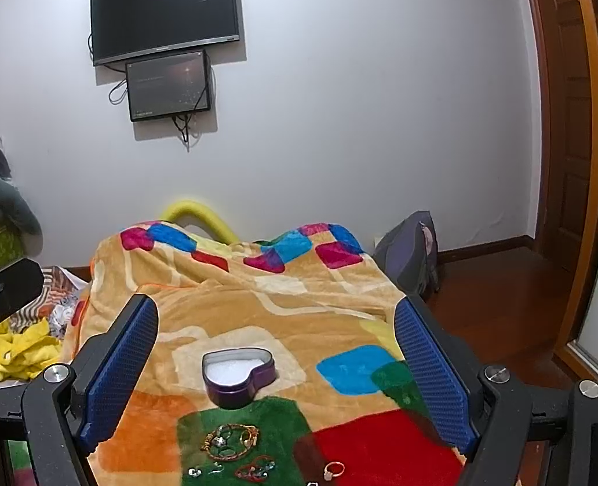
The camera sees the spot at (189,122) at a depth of 1566 mm.
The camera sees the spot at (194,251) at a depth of 962 mm.
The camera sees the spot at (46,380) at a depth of 72 mm.
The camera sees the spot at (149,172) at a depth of 1623 mm.
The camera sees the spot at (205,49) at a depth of 1447 mm.
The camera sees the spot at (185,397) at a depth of 427 mm.
